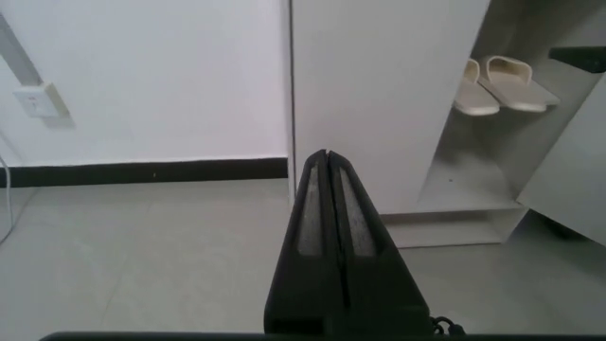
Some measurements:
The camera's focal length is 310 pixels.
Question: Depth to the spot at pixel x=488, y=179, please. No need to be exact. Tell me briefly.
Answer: The depth is 787 millimeters.

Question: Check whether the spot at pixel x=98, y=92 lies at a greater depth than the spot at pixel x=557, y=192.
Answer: yes

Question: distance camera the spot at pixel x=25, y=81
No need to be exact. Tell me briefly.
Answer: It's about 744 millimeters away.

